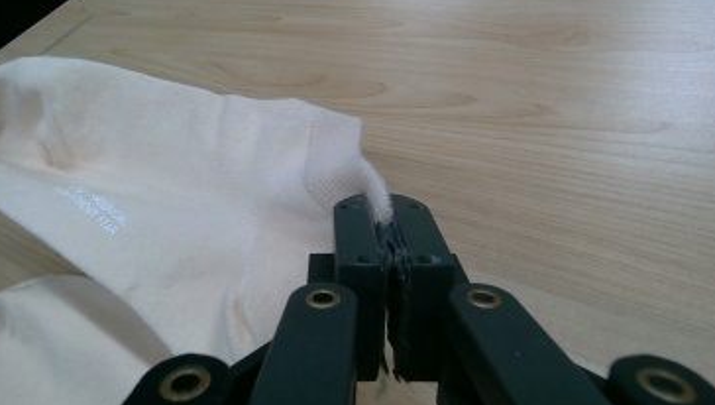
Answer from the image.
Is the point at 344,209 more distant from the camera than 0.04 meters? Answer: yes
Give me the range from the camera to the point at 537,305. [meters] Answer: 0.151
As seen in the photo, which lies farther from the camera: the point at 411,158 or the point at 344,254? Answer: point at 411,158
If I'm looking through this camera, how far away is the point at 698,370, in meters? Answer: 0.130
